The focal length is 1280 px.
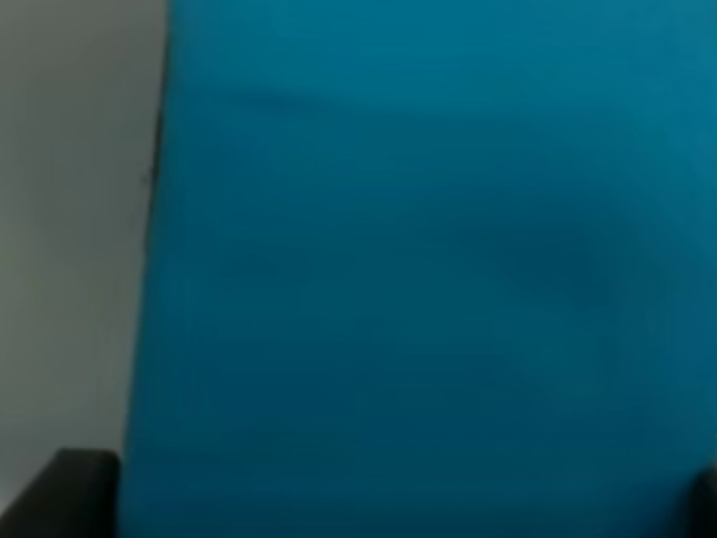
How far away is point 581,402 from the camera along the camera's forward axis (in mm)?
112

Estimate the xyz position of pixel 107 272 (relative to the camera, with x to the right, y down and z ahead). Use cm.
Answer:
(-2.9, 0.0, 14.7)

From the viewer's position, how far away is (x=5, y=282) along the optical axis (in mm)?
145

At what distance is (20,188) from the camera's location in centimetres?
14.3

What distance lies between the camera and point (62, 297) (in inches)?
5.78

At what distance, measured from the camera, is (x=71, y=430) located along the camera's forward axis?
0.151 meters

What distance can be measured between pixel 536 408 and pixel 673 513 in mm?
17

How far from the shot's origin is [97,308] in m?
0.148

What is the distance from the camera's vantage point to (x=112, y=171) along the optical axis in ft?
0.473

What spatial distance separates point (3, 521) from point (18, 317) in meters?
0.044

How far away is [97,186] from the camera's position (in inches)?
5.69

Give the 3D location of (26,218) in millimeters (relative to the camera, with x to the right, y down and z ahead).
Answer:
(-37, -6, 144)

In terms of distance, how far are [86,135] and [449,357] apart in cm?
5.5
